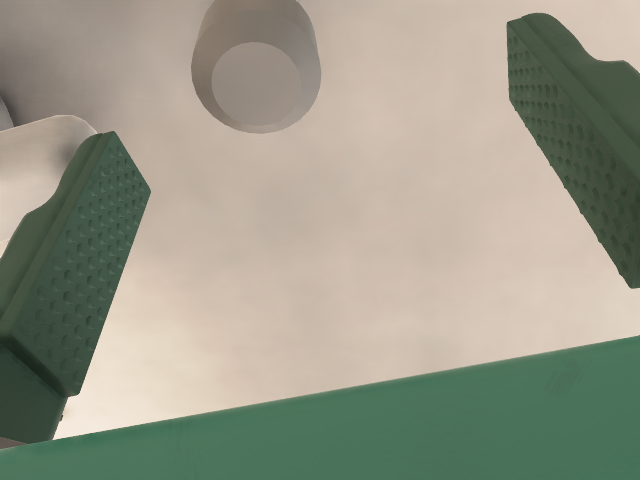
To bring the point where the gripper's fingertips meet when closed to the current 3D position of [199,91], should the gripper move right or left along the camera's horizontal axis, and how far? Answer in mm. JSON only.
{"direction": "left", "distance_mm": 31}

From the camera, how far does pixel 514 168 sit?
0.800 feet

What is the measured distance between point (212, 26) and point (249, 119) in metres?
0.03

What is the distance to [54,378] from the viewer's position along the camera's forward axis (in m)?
0.10

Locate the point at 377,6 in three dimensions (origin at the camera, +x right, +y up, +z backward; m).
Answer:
(0.021, 0.086, -0.194)

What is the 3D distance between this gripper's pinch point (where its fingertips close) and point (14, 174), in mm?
90

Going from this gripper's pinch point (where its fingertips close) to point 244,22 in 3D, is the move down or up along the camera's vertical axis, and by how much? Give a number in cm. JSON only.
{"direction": "up", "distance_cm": 2.2}

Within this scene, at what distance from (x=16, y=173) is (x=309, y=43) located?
94mm

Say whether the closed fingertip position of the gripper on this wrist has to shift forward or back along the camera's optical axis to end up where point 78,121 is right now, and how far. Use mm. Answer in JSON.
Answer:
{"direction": "forward", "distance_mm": 23}

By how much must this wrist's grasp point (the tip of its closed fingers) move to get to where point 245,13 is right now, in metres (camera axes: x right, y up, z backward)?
(-0.016, 0.024, 0.008)

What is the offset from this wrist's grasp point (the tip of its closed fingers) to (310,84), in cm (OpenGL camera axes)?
(0.0, 0.9, -0.3)

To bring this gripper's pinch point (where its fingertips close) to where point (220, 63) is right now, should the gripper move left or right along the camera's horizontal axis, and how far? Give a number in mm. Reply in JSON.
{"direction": "left", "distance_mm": 23}

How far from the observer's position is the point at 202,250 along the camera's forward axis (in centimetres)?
27.3

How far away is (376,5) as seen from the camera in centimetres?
19.4

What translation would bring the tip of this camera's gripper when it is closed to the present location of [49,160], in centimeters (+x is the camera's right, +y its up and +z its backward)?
(-7.7, -1.0, -1.2)

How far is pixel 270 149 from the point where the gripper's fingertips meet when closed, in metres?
0.09

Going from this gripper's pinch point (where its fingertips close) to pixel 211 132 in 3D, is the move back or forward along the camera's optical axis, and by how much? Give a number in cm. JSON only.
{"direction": "forward", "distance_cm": 8.5}

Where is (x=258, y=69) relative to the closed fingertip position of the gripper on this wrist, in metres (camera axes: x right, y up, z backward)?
(-0.014, 0.011, 0.004)

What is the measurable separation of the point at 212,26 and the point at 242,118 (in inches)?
0.98

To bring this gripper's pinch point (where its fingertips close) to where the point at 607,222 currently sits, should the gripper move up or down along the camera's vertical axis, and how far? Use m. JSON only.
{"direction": "down", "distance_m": 0.031}
